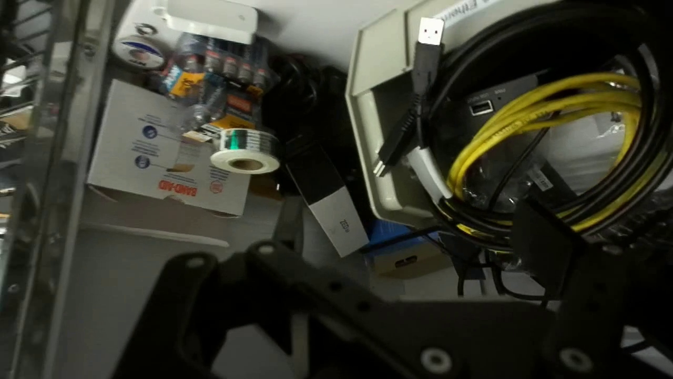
**Estimate how far from the lens the ZED box seen at (336, 216) is.**
18.8 in

**Estimate how far from the lens the blue box seen at (389, 231) is.**
20.7 in

**Estimate how far from the lens the surface at (427, 107) is.**
11.1 in

**Estimate how far from the lens the surface at (144, 255) is.**
16.0 in

**Estimate how far from the lens the surface at (398, 30) is.**
11.7 in

**Estimate how far from the lens the surface at (390, 96) is.**
13.1 in

**Work out which of the surface at (310, 46) and the surface at (379, 24) is closer to the camera.**
The surface at (379, 24)

**Let me know the depth of the surface at (503, 228).**
10.7 in

